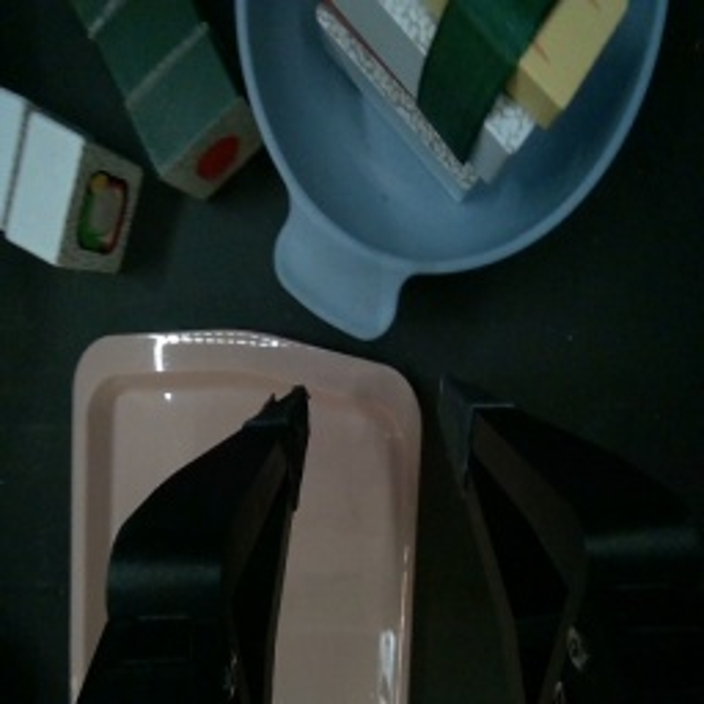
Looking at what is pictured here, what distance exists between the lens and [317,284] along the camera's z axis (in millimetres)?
133

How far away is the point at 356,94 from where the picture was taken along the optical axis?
169mm

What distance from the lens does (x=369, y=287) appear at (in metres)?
0.132

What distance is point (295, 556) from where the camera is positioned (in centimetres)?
19.2
